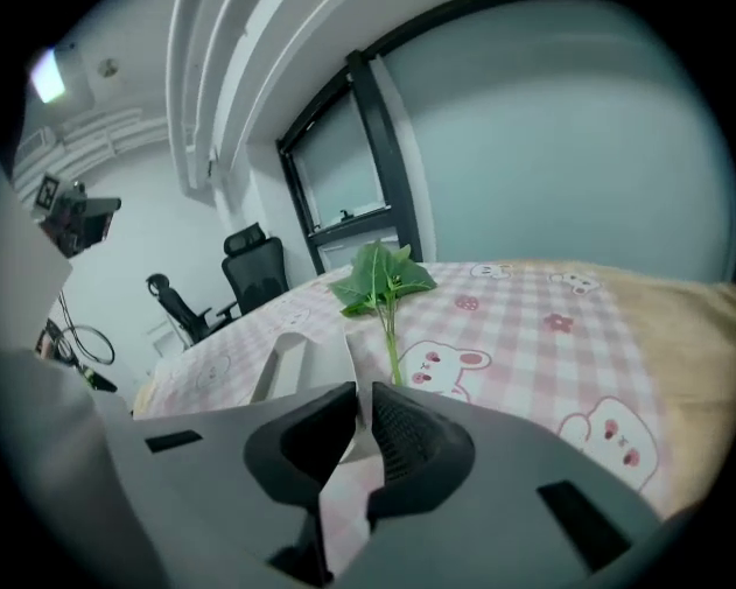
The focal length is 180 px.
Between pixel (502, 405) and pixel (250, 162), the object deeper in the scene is pixel (250, 162).
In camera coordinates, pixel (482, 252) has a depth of 67.9 cm.
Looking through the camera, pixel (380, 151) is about 65.7 cm away.
